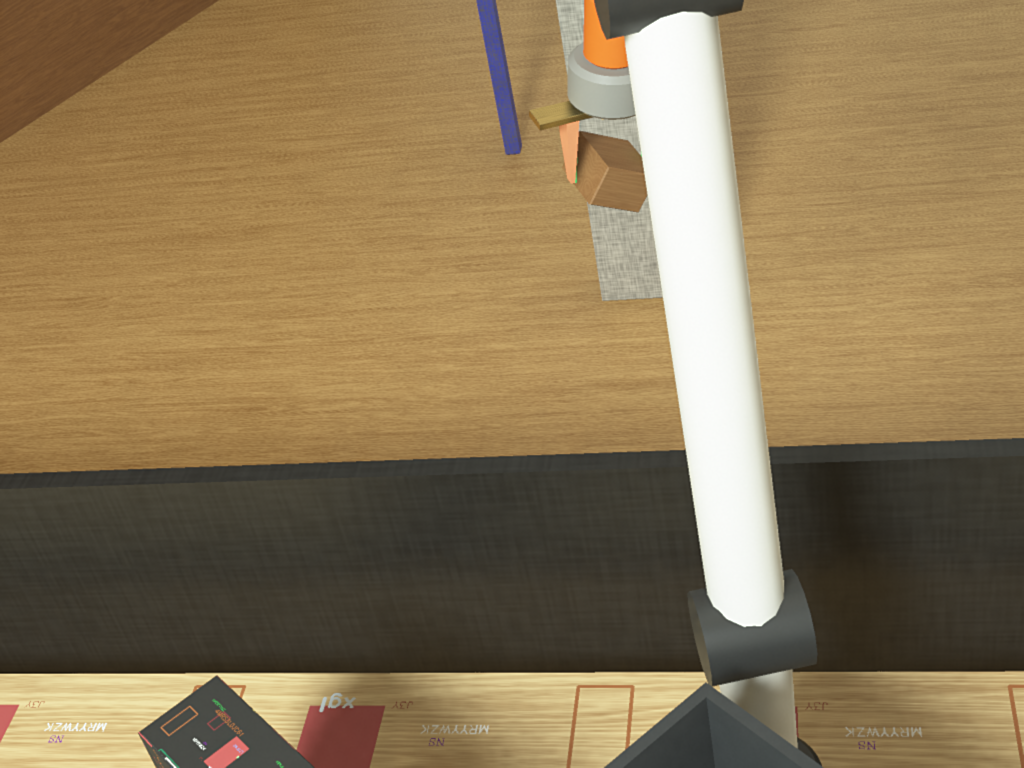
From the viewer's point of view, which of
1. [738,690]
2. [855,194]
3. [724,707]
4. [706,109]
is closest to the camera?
[706,109]

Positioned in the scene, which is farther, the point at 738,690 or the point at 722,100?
the point at 738,690

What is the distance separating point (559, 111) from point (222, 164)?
7.675 ft

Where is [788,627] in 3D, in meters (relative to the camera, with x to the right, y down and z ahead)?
(0.170, 0.150, 0.873)

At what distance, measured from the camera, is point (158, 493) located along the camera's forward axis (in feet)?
3.92

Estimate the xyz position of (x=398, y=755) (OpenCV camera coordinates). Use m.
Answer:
(-0.088, 0.289, 1.102)

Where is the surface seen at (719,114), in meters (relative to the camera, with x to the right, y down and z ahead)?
(0.106, -0.138, 0.725)

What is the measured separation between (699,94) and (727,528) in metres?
0.27

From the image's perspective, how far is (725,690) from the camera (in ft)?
3.03

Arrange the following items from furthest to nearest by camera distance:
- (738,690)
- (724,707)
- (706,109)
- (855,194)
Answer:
(855,194) → (738,690) → (724,707) → (706,109)

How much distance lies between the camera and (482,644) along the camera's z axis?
1260 mm

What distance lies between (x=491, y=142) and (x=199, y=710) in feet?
7.84

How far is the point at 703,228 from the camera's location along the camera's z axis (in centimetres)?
74.7

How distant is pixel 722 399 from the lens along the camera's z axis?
79.6 cm

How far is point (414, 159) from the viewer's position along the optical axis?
3171mm

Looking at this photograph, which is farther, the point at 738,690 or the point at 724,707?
the point at 738,690

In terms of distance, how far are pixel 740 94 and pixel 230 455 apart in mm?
1445

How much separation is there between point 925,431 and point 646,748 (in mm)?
1511

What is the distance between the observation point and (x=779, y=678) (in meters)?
0.90

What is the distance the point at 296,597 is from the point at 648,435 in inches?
44.41

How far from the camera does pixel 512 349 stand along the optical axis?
254.6cm

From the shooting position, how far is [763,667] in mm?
881
